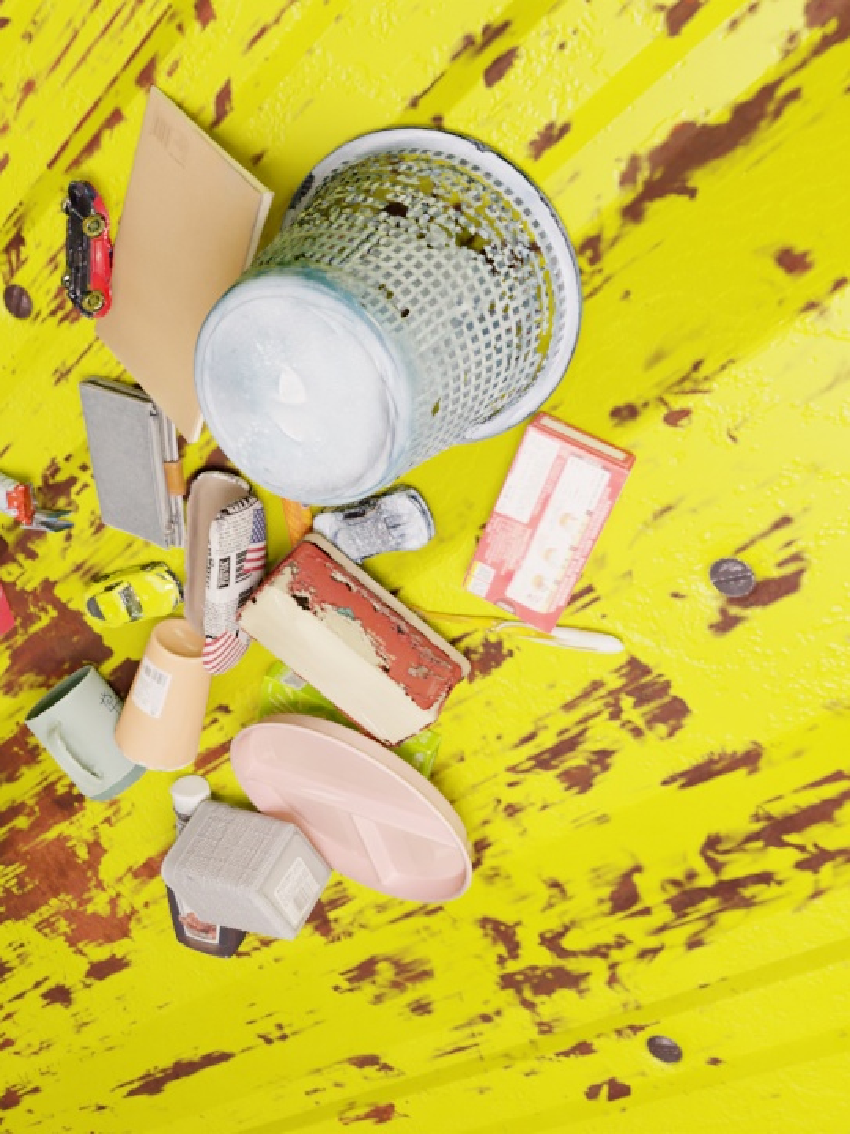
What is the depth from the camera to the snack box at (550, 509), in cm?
102.4
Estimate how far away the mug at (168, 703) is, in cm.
127.6
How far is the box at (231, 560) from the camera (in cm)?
116.9
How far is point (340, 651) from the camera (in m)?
1.081
